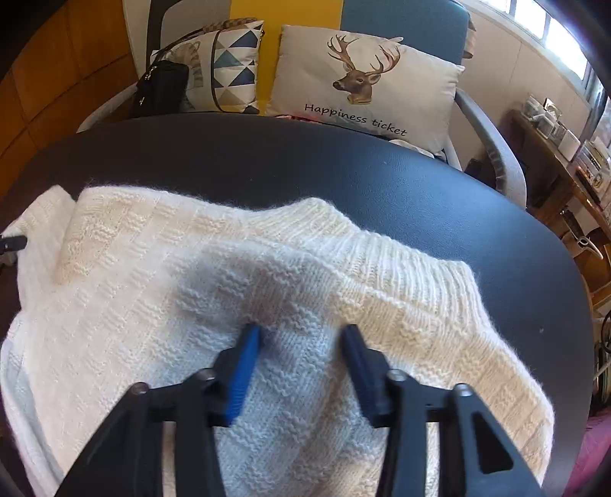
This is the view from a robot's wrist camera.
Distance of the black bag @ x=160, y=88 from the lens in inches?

18.4 in

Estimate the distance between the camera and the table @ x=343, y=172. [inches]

7.3 in

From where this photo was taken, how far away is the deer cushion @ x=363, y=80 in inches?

17.2 in

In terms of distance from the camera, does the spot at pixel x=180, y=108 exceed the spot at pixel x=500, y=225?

yes

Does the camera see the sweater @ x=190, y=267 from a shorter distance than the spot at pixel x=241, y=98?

yes

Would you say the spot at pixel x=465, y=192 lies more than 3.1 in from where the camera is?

yes

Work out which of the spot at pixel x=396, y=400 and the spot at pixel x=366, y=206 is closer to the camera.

the spot at pixel x=396, y=400

